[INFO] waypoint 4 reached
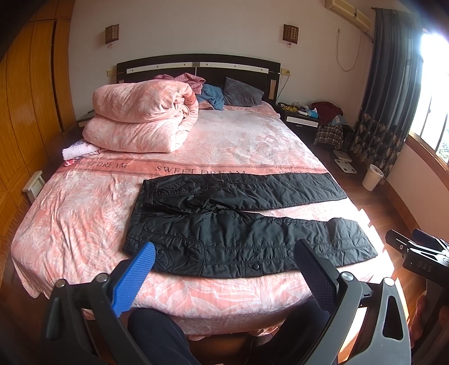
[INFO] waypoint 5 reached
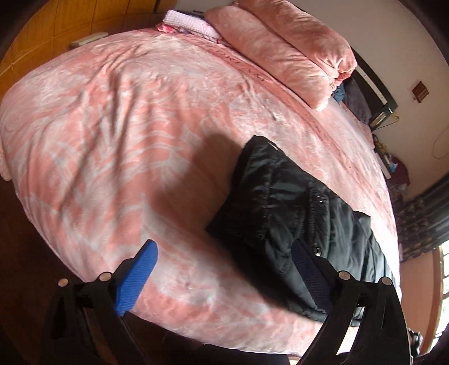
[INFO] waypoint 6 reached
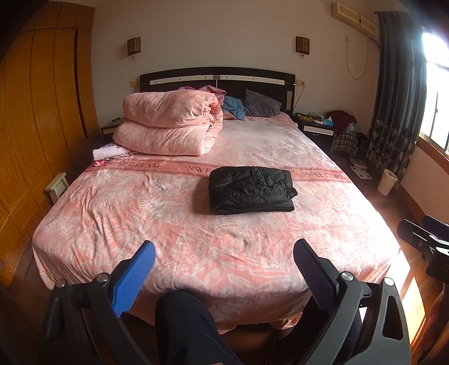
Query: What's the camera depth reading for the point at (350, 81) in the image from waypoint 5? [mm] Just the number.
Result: 1065
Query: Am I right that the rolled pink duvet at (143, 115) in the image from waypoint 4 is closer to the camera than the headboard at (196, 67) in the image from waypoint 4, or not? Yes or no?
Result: yes
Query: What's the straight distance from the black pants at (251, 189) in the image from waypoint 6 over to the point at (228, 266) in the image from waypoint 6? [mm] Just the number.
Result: 273
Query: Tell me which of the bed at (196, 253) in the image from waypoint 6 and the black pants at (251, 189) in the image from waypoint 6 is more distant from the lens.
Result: black pants
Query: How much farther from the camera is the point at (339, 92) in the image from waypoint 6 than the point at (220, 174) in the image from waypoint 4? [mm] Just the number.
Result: 987
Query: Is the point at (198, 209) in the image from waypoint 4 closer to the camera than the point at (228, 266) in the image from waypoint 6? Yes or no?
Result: no
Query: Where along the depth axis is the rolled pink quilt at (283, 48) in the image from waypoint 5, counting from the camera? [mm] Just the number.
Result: 442
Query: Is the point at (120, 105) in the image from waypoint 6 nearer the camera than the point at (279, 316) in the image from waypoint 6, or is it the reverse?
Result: point at (279, 316) in the image from waypoint 6
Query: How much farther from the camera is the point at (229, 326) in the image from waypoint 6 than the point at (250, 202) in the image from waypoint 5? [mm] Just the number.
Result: 334
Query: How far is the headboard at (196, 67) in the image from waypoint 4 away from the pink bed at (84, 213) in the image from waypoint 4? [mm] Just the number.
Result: 1761
